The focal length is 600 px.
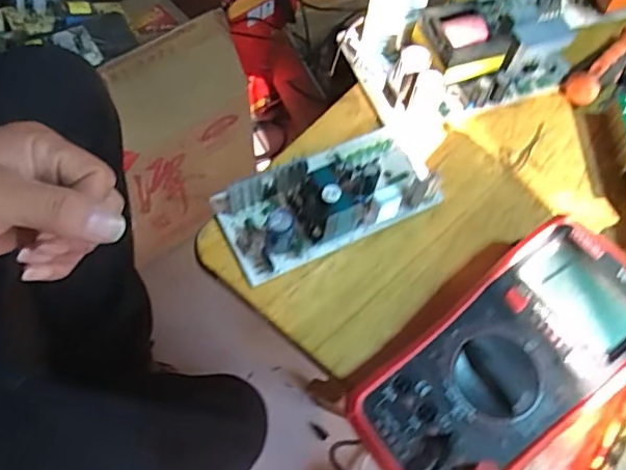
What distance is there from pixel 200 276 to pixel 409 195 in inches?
24.05

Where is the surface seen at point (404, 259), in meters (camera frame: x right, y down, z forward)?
(0.062, 0.017, 0.404)

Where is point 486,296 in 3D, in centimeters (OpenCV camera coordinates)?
(9.8, 3.4, 33.8)

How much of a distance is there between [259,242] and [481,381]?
0.161m

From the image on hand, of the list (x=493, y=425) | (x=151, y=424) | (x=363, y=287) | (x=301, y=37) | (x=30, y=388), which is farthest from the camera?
(x=301, y=37)

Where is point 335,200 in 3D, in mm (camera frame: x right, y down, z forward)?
(14, -21, 369)

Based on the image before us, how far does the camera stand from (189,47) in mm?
705

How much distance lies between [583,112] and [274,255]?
274mm

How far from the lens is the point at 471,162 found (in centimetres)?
44.2

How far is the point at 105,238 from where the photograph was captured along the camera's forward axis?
1.038 ft

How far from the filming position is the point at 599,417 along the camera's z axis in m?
0.354

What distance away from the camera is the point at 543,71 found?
0.470m

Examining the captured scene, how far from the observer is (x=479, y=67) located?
1.449 ft

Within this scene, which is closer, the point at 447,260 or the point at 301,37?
the point at 447,260

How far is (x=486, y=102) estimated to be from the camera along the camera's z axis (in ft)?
1.503

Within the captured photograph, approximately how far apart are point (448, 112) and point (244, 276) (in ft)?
0.666

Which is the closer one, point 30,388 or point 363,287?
point 363,287

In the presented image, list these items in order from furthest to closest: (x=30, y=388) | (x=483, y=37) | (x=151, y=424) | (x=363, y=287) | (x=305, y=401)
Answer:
1. (x=305, y=401)
2. (x=151, y=424)
3. (x=30, y=388)
4. (x=483, y=37)
5. (x=363, y=287)

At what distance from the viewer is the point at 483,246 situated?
408 mm

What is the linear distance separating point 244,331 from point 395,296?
586 millimetres

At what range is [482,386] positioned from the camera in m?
0.322

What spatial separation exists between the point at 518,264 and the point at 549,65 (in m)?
0.206

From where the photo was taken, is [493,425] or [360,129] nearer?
[493,425]
